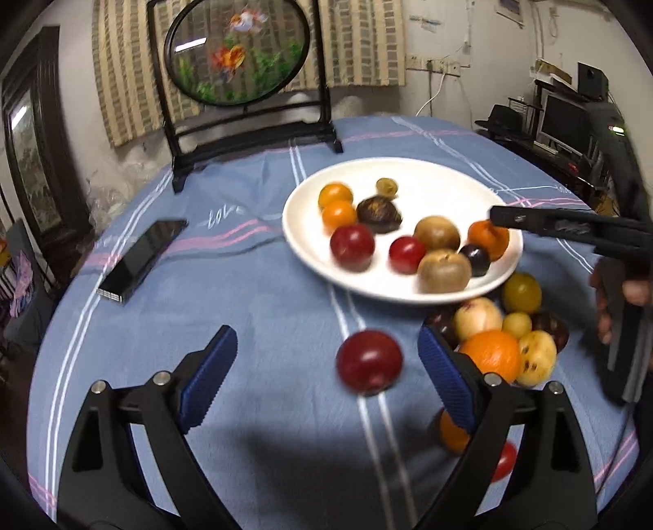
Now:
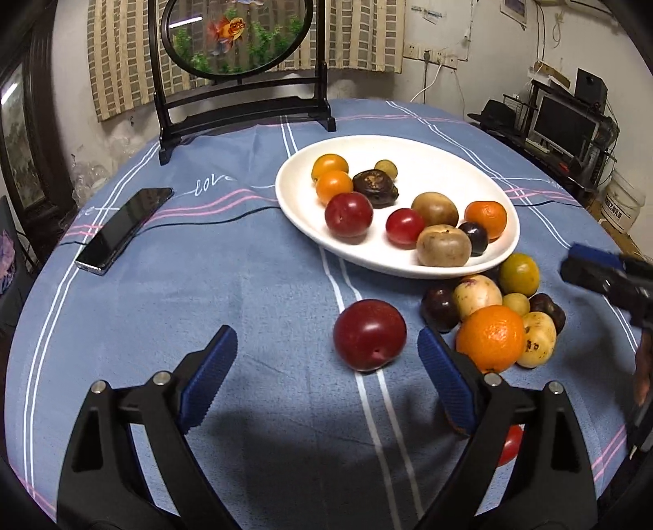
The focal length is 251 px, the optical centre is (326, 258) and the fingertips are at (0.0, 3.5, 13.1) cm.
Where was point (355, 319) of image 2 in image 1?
[357, 347]
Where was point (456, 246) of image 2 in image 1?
[455, 272]
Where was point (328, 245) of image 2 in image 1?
[332, 278]
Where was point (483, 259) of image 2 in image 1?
[483, 281]
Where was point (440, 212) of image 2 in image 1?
[441, 236]
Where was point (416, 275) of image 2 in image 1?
[417, 303]
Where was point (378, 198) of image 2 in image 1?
[381, 226]
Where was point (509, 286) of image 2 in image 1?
[511, 305]
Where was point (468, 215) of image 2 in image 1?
[471, 236]
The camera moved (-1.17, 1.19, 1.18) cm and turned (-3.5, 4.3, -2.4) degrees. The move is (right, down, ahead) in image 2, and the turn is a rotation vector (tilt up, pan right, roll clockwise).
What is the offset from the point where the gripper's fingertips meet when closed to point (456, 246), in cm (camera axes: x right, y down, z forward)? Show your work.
Match in image 1: (455, 272)
Lens distortion: noticeable, but triangulation still works here
Without the rotation = (455, 272) rotated by (3.5, -4.3, 2.4) degrees = (431, 261)
Disparity in x = 431 - 456 = -25 px
Pixels from centre = 431 - 326 = 105 px
Depth = (focal length × move right - pixels from centre × move ahead) / disparity = (251 × (-1.17) - 105 × 1.18) / (-25) = (-293.67 - 123.9) / (-25) = -417.57 / (-25) = 16.7 cm
Right of the camera ≈ 9.6 cm
Down from the camera ≈ -0.9 cm
From the fingertips = (right, down, depth) - fingertips = (9.6, -0.9, 16.7) - (0.0, 3.5, 13.1) = (9.6, -4.4, 3.6) cm
Between the fingers? no
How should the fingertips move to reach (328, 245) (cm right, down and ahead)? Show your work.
Match in image 1: (332, 278)
Lens distortion: small
Without the rotation = (332, 278) rotated by (3.5, -4.3, 2.4) degrees = (313, 262)
Disparity in y = 262 - 245 = 17 px
Pixels from centre = 262 - 258 = 4 px
Depth = (focal length × move down - pixels from centre × move ahead) / disparity = (251 × 1.19 - 4 × 1.18) / 17 = (298.69 - 4.72) / 17 = 293.97 / 17 = 17.3 cm
Right of the camera = (x - centre x) × depth / focal length = (328 - 326) × 17.3 / 251 = 0.1 cm
Down from the camera = (y - centre y) × depth / focal length = (245 - 258) × 17.3 / 251 = -0.9 cm
From the fingertips = (right, down, depth) - fingertips = (0.1, -0.9, 17.3) - (0.0, 3.5, 13.1) = (0.1, -4.4, 4.2) cm
Between the fingers? no
